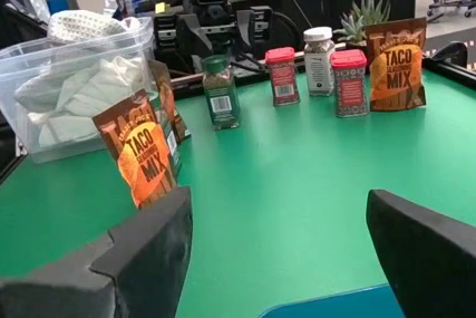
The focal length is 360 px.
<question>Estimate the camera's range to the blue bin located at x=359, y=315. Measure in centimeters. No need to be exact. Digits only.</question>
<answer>20</answer>
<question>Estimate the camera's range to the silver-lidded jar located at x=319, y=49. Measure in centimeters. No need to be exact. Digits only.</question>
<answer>59</answer>
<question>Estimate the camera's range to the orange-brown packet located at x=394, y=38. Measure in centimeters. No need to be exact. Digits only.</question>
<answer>48</answer>
